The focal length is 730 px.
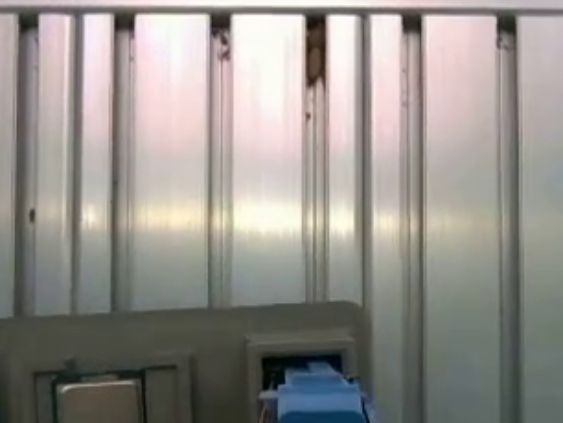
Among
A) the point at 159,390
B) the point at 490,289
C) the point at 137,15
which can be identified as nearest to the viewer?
the point at 159,390

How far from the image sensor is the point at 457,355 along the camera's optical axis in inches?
11.57

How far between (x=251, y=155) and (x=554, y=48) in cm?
13.5

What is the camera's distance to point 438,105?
1.017 ft

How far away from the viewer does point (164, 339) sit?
28.7cm

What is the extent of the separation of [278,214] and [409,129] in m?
0.065

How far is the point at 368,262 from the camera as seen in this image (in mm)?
300

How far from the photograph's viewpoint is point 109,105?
311mm

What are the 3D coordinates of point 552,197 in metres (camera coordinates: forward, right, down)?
(0.304, 0.113, -0.005)

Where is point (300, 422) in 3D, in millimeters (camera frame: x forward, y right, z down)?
(134, 4, 39)

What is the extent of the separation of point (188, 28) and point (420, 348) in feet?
0.539

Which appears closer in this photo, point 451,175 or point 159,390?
point 159,390

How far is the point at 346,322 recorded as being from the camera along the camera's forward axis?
288 millimetres

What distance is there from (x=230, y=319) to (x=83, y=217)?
0.075m

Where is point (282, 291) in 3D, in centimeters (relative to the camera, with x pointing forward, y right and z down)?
(29.8, 0.0, 3.3)

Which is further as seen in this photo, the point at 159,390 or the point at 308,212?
the point at 308,212

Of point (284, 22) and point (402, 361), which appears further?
point (284, 22)

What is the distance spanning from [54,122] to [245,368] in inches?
5.11

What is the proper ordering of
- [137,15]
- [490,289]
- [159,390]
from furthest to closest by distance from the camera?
1. [137,15]
2. [490,289]
3. [159,390]

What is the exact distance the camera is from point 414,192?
306 millimetres

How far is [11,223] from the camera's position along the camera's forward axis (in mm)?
304

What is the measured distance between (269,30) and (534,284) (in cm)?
15.3

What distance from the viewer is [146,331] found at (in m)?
0.288
